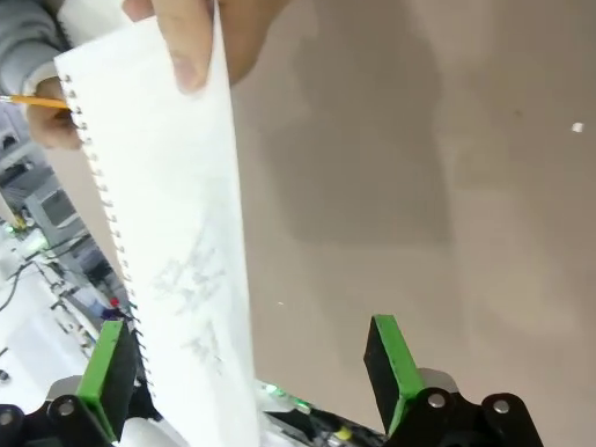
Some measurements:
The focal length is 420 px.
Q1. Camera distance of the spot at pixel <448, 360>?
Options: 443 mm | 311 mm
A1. 311 mm

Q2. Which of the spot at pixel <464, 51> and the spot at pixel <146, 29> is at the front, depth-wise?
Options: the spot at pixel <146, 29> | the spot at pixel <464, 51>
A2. the spot at pixel <146, 29>

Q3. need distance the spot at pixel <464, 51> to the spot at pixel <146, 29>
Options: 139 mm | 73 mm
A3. 139 mm

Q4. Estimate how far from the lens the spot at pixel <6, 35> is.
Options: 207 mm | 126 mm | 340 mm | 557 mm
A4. 340 mm

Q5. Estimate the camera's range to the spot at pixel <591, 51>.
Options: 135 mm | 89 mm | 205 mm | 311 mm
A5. 135 mm

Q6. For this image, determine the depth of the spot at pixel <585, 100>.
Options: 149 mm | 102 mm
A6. 149 mm

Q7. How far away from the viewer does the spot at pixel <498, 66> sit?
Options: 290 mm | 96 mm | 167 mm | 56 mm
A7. 167 mm

